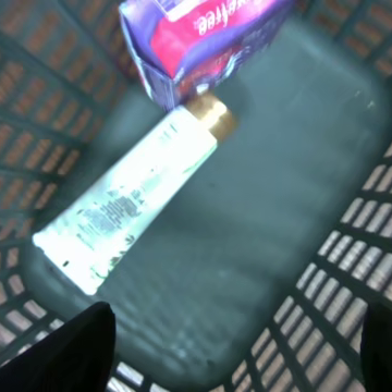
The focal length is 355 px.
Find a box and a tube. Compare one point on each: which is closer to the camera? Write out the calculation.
Box: pixel (205, 32), depth ≈ 21.5 cm
Tube: pixel (129, 190), depth ≈ 29.9 cm
Comparison: 21.5 < 29.9
Closer to the camera: box
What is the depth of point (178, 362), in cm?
33.2
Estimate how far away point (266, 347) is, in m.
0.296
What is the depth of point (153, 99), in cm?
31.7
